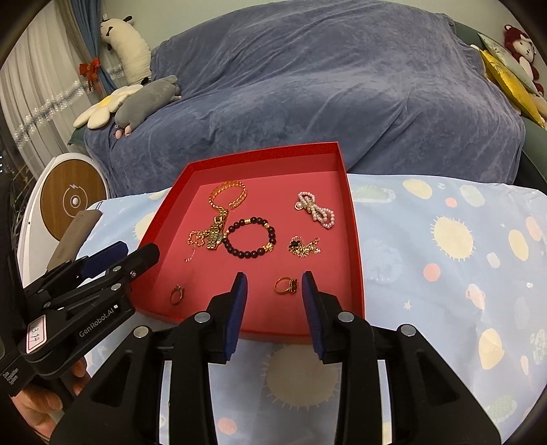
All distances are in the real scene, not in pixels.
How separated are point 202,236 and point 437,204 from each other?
32.2 centimetres

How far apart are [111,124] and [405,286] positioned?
54.38 inches

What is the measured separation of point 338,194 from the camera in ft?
0.862

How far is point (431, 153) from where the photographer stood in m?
0.544

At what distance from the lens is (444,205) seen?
0.709 feet

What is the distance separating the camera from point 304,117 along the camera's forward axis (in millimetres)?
610

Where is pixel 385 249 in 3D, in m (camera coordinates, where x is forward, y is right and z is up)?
(0.200, 0.118, -0.028)

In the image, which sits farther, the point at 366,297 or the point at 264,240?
the point at 264,240

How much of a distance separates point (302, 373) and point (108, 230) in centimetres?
42.8

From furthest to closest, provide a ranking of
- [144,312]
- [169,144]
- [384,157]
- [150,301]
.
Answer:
[169,144]
[384,157]
[150,301]
[144,312]

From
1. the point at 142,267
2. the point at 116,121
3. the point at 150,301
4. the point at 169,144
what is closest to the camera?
the point at 142,267

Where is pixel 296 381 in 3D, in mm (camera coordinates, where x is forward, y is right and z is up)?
(139, 19, -133)

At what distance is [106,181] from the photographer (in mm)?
907

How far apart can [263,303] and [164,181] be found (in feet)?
2.892

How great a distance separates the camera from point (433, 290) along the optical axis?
0.155 meters

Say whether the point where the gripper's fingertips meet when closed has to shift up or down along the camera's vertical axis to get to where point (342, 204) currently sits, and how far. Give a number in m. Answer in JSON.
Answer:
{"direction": "up", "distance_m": 0.059}

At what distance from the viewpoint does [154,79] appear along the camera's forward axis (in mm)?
1056

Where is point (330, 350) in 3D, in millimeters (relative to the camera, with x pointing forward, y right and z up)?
(65, 21, -47)

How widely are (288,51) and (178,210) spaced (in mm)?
933

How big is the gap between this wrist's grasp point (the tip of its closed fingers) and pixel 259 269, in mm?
93

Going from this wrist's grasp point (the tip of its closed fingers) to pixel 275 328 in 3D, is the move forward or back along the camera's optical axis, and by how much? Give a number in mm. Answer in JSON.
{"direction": "forward", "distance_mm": 46}

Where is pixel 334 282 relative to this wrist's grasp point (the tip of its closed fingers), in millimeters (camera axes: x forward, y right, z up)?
(62, 57, -21)

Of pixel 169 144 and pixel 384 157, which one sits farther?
pixel 169 144

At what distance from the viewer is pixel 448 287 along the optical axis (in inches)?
5.94

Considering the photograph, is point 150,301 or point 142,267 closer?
point 142,267

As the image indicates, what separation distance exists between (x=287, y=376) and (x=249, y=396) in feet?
0.130

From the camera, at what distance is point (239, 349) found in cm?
16.7
